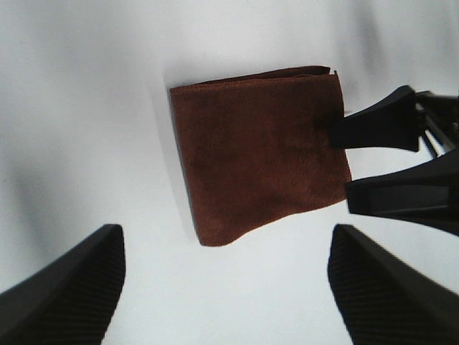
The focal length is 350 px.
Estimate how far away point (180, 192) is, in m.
0.29
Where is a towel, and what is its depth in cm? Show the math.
Location: (262, 152)
Edge pixels: (251, 75), (275, 220)
Size in pixels = sqrt((275 - 251)**2 + (220 - 75)**2) = 147 px
True size ~ 12.9 cm
Distance from the camera = focal length * true size / size in pixels = 350 * 12.9 / 147 = 30.7 cm
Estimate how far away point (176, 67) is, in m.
0.28
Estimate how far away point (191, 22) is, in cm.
28.1
